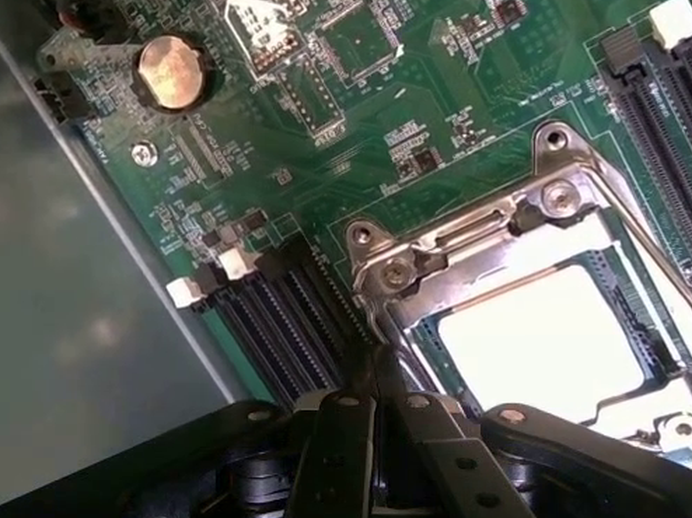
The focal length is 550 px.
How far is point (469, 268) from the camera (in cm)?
14.2
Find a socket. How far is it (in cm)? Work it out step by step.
Location: (548, 326)
Opposite edges: (461, 380), (663, 255)
Apparent size = √((663 − 461)² + (380 − 255)²) = 238 px
Real size ≈ 6.0 cm
Depth = focal length × real size ÷ apparent size = 550 × 6.0 ÷ 238 = 13.9 cm
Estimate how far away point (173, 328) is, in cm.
17.0
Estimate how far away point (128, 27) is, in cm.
15.5
